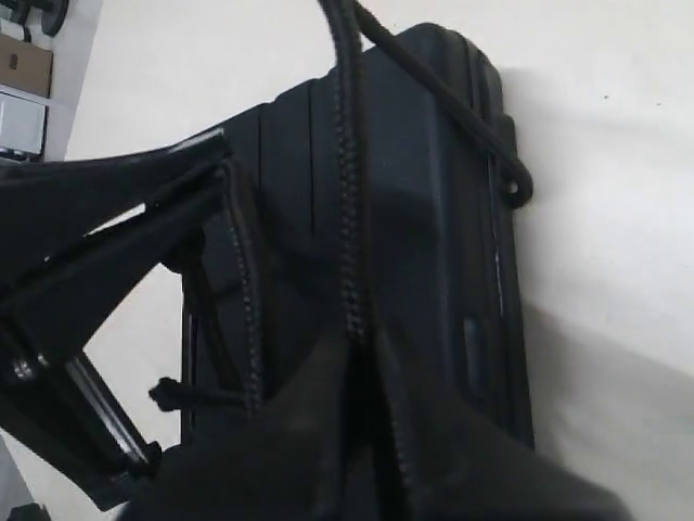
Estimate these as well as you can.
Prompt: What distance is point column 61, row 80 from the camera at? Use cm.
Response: 257.9 centimeters from the camera.

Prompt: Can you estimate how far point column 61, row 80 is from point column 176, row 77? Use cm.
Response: It comes to 249.7 centimeters.

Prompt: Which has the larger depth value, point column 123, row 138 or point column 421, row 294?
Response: Point column 123, row 138, it's more distant.

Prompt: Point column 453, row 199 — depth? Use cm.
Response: I'd estimate 19.0 centimeters.

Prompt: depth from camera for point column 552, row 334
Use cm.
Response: Its depth is about 22.5 centimeters.

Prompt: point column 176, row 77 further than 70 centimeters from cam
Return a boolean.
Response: false

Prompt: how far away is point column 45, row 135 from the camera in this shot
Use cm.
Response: I'd estimate 269.0 centimeters.

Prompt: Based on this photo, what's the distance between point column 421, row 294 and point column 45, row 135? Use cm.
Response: I'd say 297.2 centimeters.

